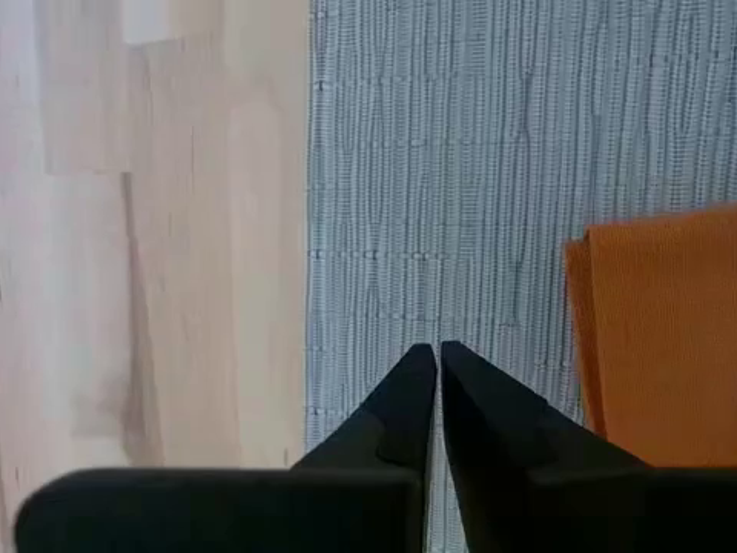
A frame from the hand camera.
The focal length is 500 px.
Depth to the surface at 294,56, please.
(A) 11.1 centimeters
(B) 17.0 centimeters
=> (B)
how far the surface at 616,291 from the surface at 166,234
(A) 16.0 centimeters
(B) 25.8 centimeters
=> (A)
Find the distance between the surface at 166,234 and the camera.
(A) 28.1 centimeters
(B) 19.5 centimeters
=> (B)
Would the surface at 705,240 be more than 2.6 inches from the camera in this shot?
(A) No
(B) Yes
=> (B)
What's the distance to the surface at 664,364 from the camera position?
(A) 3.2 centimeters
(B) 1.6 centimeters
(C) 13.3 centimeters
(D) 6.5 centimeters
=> (C)
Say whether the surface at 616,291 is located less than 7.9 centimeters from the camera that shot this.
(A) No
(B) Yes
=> (A)
